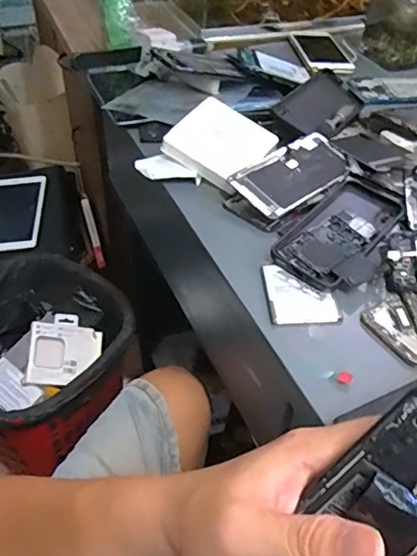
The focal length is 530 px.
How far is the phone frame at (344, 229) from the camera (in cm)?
53.7
